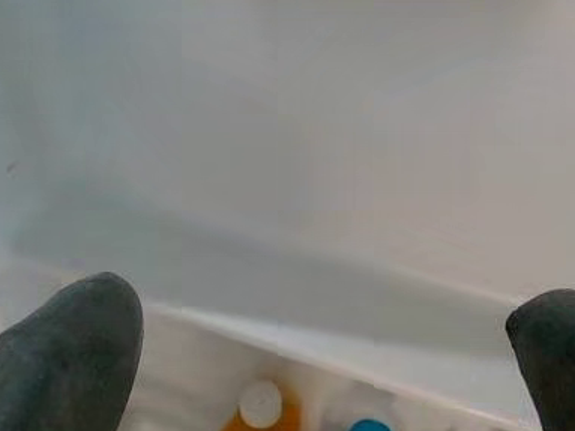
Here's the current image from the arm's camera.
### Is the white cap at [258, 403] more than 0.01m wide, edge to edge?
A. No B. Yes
B

